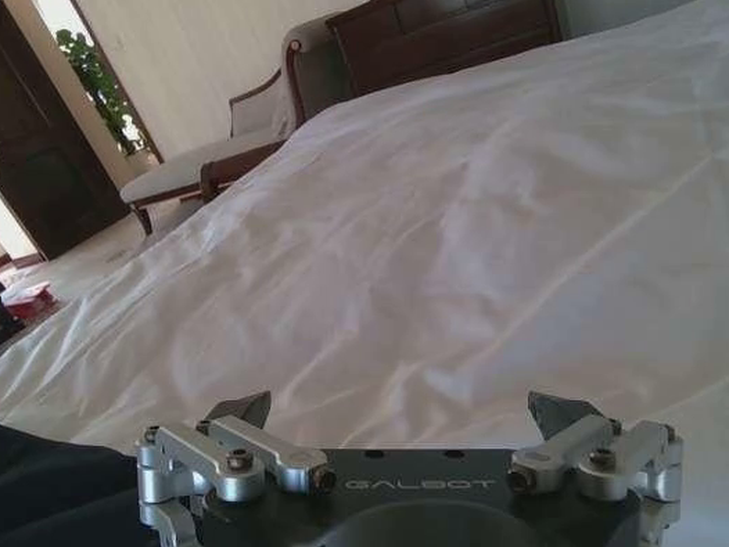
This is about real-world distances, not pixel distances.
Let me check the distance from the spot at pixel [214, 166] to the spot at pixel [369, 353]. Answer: 1621 mm
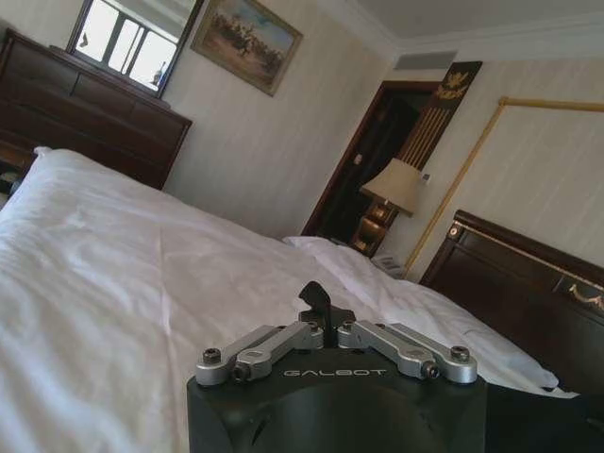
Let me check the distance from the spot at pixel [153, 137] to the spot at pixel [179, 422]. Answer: 2597 mm
